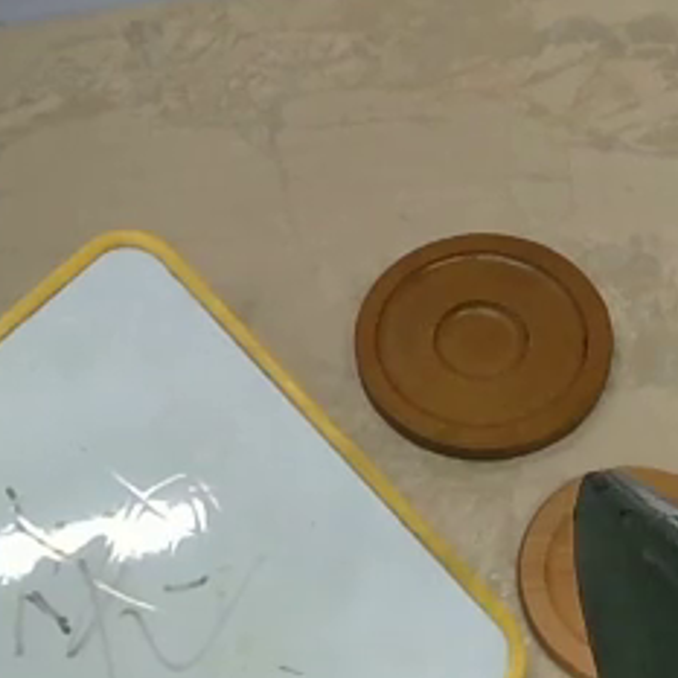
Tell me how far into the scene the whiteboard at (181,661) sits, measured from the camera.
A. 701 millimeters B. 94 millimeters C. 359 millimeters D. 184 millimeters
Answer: C
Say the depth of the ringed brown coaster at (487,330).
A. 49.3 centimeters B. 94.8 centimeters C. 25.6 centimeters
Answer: A
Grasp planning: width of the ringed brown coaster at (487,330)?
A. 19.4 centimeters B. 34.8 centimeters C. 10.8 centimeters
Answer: C
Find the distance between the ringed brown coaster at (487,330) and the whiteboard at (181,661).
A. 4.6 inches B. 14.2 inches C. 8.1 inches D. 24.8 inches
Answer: C
